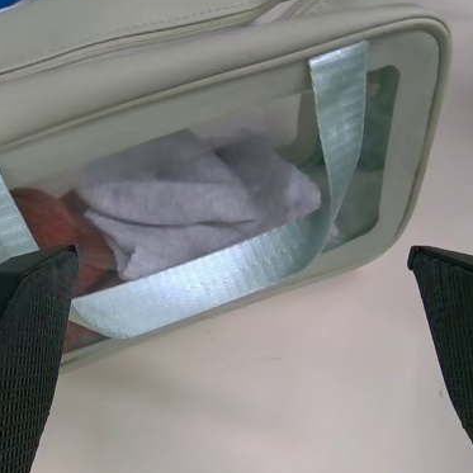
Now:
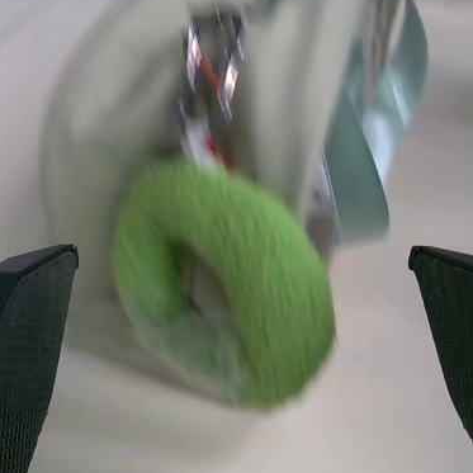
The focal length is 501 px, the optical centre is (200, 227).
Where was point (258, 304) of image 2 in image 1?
moved
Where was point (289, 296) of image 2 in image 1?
moved
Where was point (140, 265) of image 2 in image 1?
moved
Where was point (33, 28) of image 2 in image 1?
hidden
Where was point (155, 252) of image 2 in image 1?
moved
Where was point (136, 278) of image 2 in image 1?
moved
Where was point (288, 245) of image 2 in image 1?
moved
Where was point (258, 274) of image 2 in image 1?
moved
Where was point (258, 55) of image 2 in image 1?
moved
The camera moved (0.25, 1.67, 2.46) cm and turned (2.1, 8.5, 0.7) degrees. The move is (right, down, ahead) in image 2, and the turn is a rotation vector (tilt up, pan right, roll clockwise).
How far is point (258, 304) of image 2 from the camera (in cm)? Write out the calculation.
Same point in image 1: it moved, so can't triangulate
Depth by eye ≈ 10.9 cm
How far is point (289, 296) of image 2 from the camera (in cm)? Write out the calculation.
Same point in image 1: it moved, so can't triangulate
Depth by eye ≈ 10.8 cm
